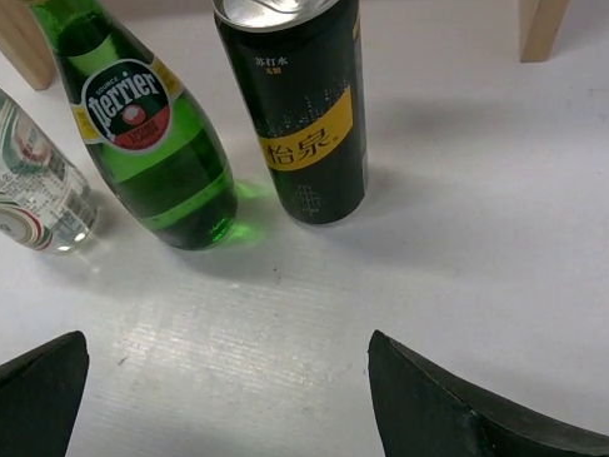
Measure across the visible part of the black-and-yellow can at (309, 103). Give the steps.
True span: about 5.4 cm
Edges: (248, 107), (363, 101)
Span in the image = sqrt((363 - 248)^2 + (107 - 101)^2) = 115 px
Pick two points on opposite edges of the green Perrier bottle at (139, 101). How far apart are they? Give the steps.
True span: about 5.3 cm
Edges: (80, 131), (180, 81)
Span in the image = sqrt((180 - 80)^2 + (131 - 81)^2) = 112 px
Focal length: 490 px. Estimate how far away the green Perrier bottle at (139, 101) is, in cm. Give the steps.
Distance = focal length * true span / span in the image = 490 * 5.3 / 112 = 23.2 cm
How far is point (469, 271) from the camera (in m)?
0.272
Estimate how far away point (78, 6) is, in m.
0.191
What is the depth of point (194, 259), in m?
0.322
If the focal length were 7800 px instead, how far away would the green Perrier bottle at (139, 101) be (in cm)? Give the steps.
Distance = focal length * true span / span in the image = 7800 * 5.3 / 112 = 369.1 cm
